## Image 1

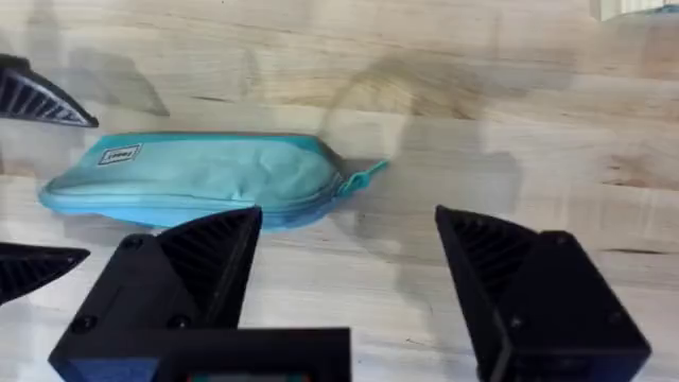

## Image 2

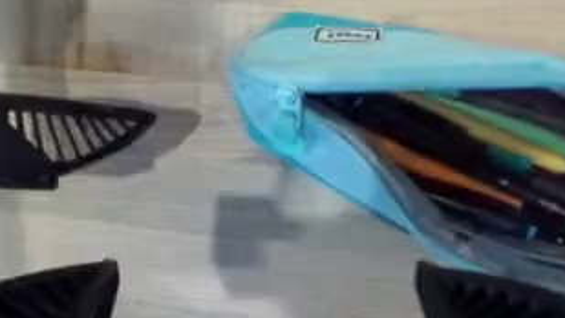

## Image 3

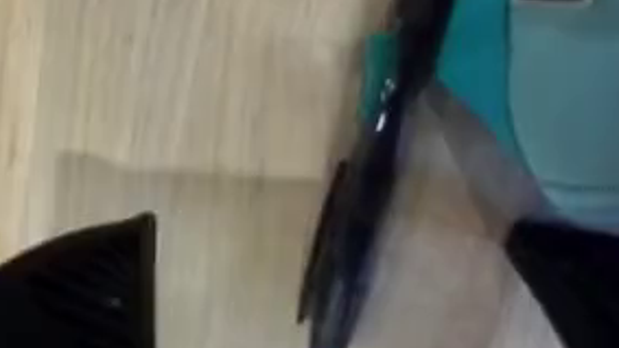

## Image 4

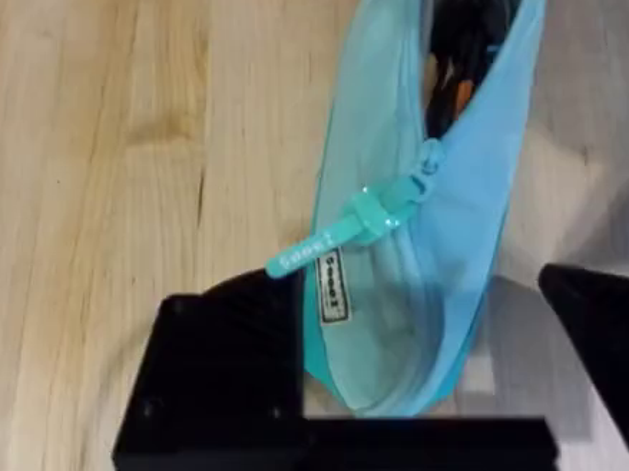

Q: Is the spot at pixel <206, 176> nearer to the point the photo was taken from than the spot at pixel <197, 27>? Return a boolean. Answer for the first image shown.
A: True
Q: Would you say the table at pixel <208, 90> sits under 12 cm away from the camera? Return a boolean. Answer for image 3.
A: False
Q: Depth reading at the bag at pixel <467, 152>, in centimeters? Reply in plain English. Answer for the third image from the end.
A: The z-distance from the camera to the bag at pixel <467, 152> is 34 cm.
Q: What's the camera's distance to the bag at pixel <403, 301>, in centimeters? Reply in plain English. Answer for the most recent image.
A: Along the camera's viewing axis, the bag at pixel <403, 301> is 20 cm out.
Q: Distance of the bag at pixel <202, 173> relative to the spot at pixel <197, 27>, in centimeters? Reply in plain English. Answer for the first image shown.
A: The Euclidean distance from the spot at pixel <197, 27> to the bag at pixel <202, 173> measures 14 cm.
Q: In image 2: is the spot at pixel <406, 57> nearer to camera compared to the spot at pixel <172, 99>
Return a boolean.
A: True
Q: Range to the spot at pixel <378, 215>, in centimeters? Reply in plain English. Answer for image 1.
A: The camera is separated from the spot at pixel <378, 215> by 36 cm.
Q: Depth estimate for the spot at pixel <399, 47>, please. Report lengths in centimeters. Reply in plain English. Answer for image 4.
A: The spot at pixel <399, 47> lies at roughly 19 cm from the camera.
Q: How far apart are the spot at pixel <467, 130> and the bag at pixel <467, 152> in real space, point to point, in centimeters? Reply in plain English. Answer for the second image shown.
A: Straight-line distance, the spot at pixel <467, 130> to the bag at pixel <467, 152>: 1 cm.
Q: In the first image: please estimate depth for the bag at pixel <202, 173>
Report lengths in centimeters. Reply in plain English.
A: The picture puts the bag at pixel <202, 173> at a depth of 29 cm.
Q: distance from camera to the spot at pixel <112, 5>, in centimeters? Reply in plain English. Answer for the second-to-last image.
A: The spot at pixel <112, 5> has a depth from the camera of 21 cm.
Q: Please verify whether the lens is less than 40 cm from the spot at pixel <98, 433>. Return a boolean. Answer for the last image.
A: True
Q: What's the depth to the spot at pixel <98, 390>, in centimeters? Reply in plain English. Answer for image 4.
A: The camera is separated from the spot at pixel <98, 390> by 27 cm.
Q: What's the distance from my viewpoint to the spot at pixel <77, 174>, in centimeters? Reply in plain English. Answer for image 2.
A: The depth of the spot at pixel <77, 174> is 41 cm.
